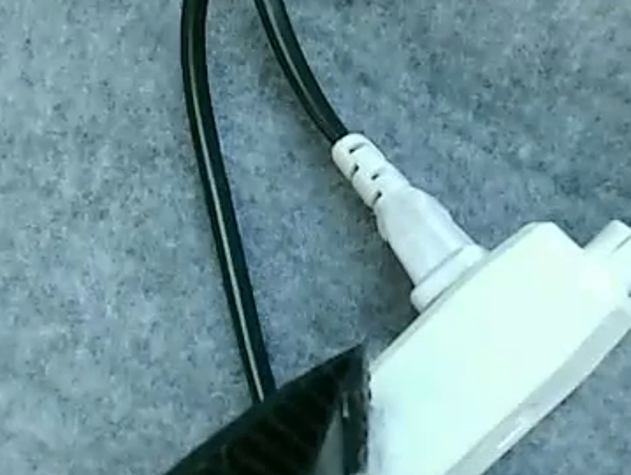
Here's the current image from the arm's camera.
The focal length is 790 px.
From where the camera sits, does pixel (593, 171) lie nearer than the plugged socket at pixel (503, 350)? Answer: nope
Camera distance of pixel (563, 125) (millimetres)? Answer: approx. 161 millimetres
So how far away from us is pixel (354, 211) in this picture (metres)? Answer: approx. 0.174 metres
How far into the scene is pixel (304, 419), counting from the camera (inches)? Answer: approx. 4.4 inches
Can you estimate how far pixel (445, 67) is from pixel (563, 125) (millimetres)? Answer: approx. 29 millimetres
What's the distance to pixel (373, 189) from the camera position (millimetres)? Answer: approx. 156 millimetres
